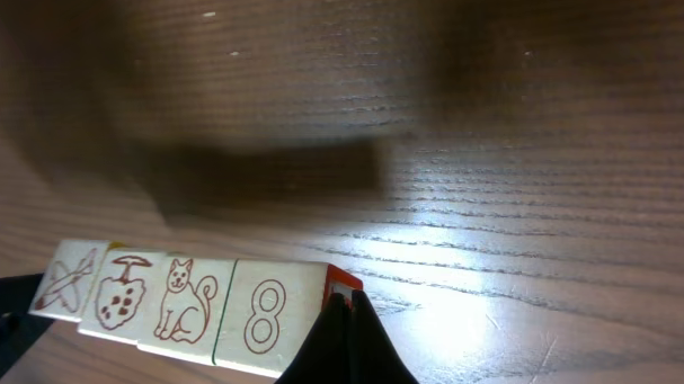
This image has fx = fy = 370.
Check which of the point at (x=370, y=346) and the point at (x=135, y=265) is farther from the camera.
The point at (x=135, y=265)
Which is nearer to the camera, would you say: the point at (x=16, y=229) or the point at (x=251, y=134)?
The point at (x=251, y=134)
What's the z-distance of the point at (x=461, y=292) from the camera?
Roughly 149 mm
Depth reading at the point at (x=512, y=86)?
Roughly 119 mm
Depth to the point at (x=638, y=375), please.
Roughly 138 mm
